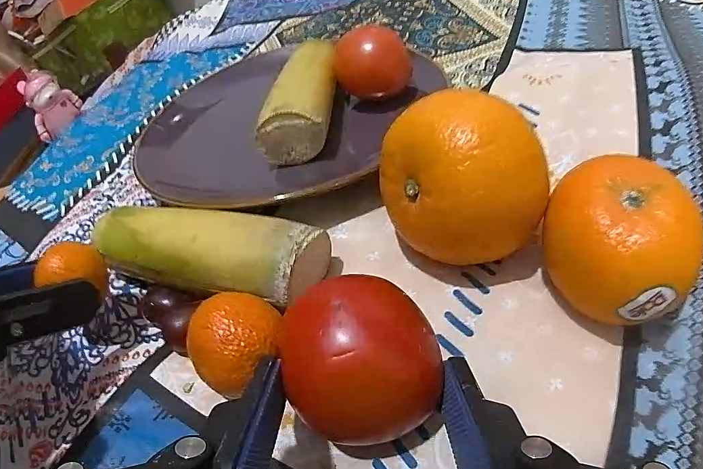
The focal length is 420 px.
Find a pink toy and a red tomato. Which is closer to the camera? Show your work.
Pink toy: pixel (57, 107), depth ≈ 75.0 cm
Red tomato: pixel (361, 363), depth ≈ 10.1 cm
Compare the depths: 10.1 < 75.0
Closer to the camera: red tomato
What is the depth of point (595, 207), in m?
0.12
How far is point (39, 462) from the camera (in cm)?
12.4
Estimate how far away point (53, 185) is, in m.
0.28
